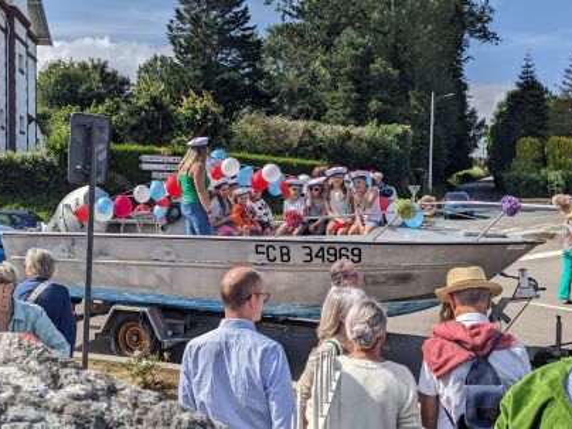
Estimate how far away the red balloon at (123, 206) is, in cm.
1025.8
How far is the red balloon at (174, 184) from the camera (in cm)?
1013.3
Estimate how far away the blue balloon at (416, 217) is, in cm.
930.1
